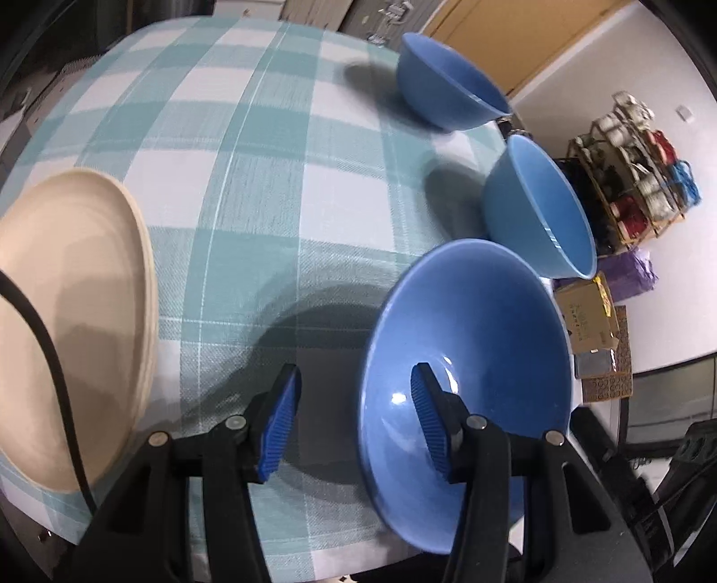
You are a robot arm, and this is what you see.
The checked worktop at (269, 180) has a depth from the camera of 0.202 m.
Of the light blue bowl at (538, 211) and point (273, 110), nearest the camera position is the light blue bowl at (538, 211).
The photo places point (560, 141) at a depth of 1.295 m.
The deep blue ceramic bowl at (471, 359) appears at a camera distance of 0.201 m.
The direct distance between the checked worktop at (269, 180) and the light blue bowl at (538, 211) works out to 0.227 m.
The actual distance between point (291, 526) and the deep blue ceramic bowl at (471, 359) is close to 0.187 m.
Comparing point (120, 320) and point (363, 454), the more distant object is point (120, 320).
